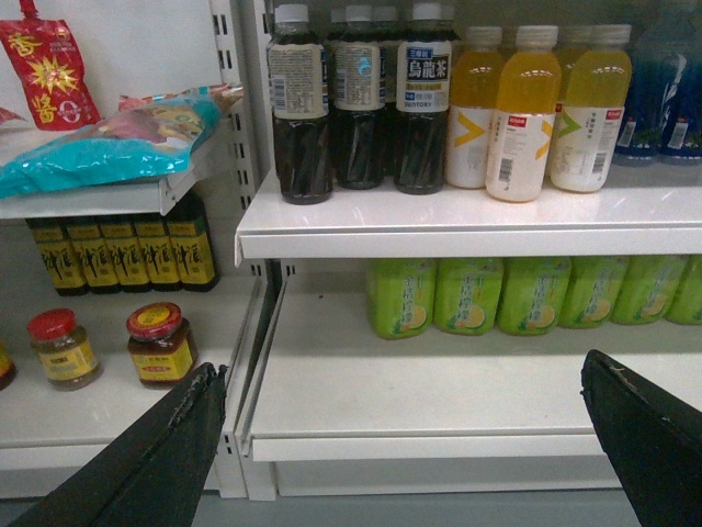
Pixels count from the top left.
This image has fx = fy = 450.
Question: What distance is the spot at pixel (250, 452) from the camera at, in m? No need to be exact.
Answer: Approximately 0.59 m.

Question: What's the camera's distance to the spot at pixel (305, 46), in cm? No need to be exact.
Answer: Approximately 46 cm.

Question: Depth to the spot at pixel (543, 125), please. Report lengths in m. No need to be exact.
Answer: About 0.48 m.

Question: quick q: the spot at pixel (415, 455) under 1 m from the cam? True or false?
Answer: true

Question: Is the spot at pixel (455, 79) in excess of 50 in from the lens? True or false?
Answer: false

